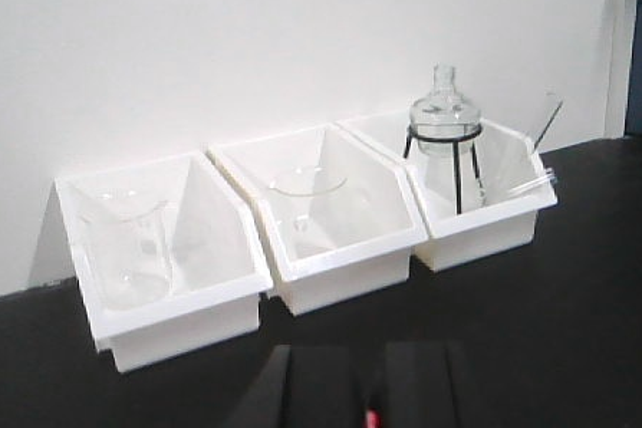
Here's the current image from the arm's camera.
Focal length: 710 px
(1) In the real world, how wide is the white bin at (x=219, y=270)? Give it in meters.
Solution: About 0.149m
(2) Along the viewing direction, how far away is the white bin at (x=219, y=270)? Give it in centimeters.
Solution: About 69.1cm
